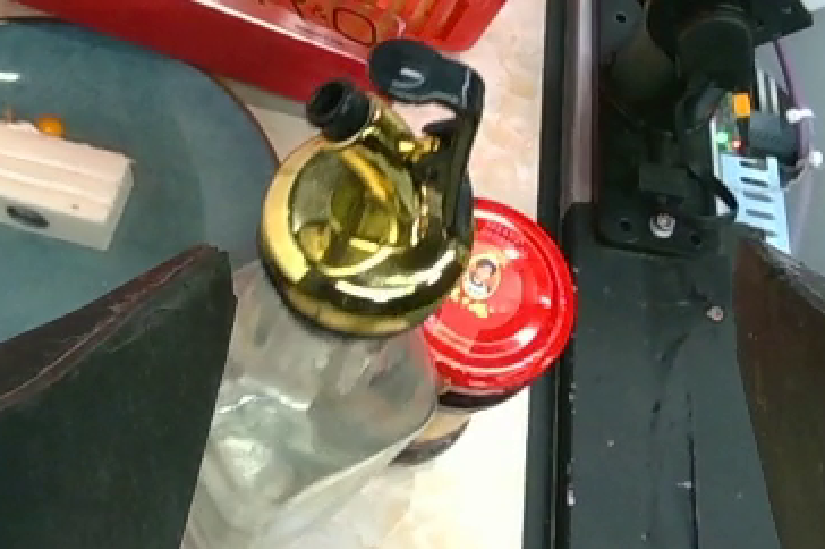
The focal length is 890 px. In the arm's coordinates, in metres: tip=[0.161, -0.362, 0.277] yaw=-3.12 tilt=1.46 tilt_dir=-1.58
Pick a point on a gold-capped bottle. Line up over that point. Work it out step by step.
Gold-capped bottle: pixel (366, 230)
Where the gripper would land: (477, 265)
Gap right in the picture: about -0.020 m
Gap up in the picture: about -0.002 m
Picture right, in the arm's axes = (cos(yaw), sin(yaw)) = (cos(-3.12), sin(-3.12)) = (-1.000, -0.022)
Picture up, in the arm's axes = (-sin(yaw), cos(yaw)) = (0.022, -1.000)
Move = gap right * picture right + gap up * picture up = -0.020 * (-1.000, -0.022) + (-0.002) * (0.022, -1.000) = (0.020, 0.002) m
New position = tip + move = (0.161, -0.362) + (0.020, 0.002) = (0.181, -0.360) m
Distance to move = sqrt(0.020^2 + 0.002^2) = 0.02010 m
Lined up already (within 0.02 m)? 0.02010 >= 0.02, so no
